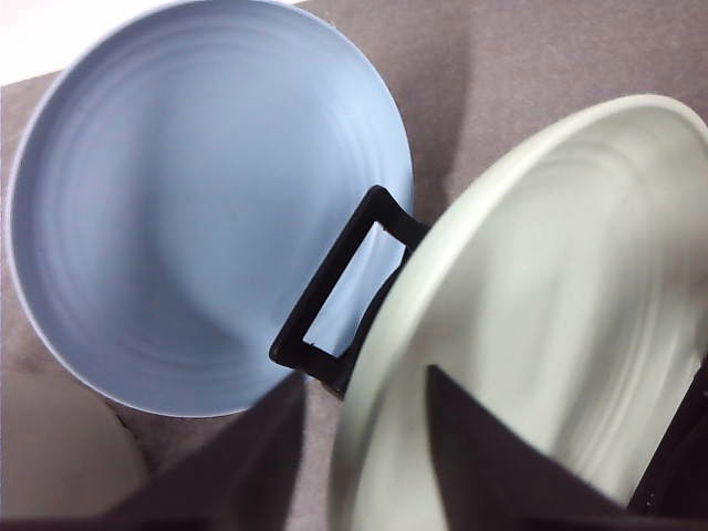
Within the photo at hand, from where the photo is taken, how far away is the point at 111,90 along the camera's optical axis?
7.83 inches

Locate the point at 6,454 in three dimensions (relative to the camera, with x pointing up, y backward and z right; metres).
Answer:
(-0.101, -0.266, -0.190)

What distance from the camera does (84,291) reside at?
216 mm

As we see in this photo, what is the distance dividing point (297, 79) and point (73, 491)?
0.241 meters

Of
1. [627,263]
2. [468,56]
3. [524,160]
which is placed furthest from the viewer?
[468,56]

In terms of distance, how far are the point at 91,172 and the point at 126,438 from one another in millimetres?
197

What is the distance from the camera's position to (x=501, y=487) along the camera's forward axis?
0.075 m

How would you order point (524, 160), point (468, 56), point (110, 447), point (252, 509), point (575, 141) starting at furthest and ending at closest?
1. point (468, 56)
2. point (110, 447)
3. point (575, 141)
4. point (524, 160)
5. point (252, 509)

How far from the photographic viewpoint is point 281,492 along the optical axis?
100 millimetres

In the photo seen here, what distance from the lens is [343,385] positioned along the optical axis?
11.00 inches

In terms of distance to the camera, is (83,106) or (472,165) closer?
(83,106)

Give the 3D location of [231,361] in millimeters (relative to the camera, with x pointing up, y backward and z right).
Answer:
(-52, -270, -71)

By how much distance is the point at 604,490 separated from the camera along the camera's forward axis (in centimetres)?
21.2

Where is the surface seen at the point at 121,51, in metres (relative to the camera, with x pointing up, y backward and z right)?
(0.082, -0.194, -0.093)

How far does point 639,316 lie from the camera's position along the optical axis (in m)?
0.203

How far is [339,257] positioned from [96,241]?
0.108 metres

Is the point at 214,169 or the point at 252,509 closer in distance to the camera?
the point at 252,509

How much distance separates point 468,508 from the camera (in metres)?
0.089

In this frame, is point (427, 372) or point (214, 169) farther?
point (214, 169)

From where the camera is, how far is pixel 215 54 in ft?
0.715

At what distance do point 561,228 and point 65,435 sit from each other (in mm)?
298

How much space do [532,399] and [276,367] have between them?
148 mm

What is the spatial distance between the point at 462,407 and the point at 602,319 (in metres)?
0.117
